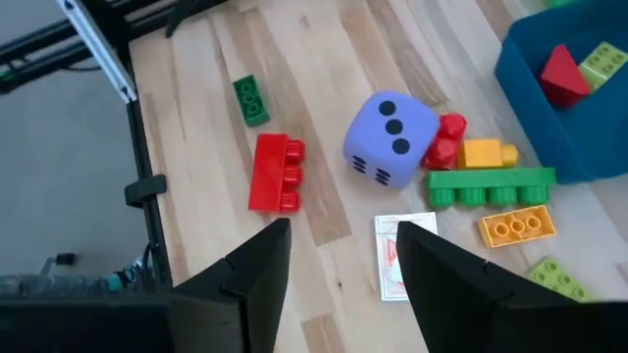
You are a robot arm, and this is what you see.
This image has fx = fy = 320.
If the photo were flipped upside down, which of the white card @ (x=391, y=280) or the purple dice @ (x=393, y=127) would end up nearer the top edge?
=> the white card
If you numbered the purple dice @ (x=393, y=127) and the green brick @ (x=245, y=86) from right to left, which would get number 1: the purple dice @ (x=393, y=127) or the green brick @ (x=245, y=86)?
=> the purple dice
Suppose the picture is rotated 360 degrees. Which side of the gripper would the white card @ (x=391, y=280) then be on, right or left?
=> right
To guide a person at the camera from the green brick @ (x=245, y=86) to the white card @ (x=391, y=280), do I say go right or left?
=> right
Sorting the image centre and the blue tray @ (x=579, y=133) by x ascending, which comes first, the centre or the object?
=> the centre
